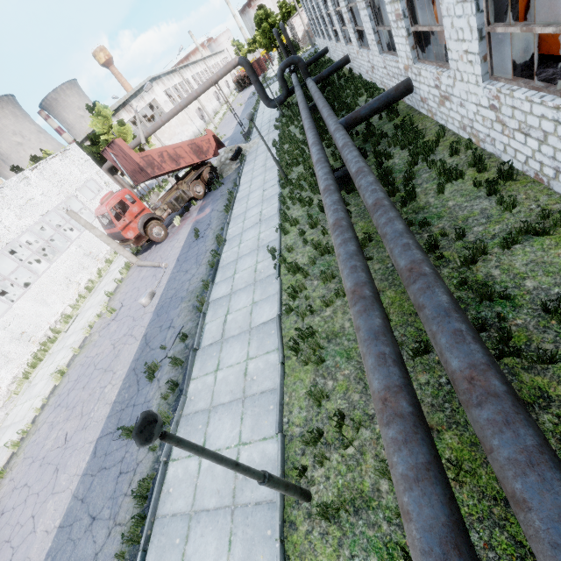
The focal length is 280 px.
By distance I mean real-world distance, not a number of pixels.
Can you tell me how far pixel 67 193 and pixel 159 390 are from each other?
22310 millimetres

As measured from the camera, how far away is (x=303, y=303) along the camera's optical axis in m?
7.55

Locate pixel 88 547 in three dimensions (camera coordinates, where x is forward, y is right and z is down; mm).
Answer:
(6125, -4201, 5828)

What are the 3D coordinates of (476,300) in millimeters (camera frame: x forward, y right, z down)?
(5172, 3612, 364)

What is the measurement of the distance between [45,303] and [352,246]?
68.3 ft

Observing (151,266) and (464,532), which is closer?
(464,532)

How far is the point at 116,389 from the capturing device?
31.9ft

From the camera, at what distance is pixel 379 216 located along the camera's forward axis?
619 cm

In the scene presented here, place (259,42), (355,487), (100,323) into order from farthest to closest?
1. (259,42)
2. (100,323)
3. (355,487)

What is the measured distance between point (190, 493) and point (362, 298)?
5204 millimetres

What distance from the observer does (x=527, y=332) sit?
4418mm

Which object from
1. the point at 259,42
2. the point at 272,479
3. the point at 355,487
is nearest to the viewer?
the point at 272,479

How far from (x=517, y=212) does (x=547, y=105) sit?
1932 millimetres

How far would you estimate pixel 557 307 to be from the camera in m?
4.20

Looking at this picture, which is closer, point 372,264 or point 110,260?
point 372,264

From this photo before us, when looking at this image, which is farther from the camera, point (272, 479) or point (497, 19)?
point (497, 19)

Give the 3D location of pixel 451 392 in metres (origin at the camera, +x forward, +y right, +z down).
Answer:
(4.43, 2.71, 1.76)

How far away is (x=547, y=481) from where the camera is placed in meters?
2.48

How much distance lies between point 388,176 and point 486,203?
11.6 feet

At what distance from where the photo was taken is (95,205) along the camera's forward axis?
24625 millimetres

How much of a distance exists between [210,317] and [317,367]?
4.76 meters

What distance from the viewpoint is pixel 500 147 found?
696 cm

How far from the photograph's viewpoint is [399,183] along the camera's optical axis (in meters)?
8.83
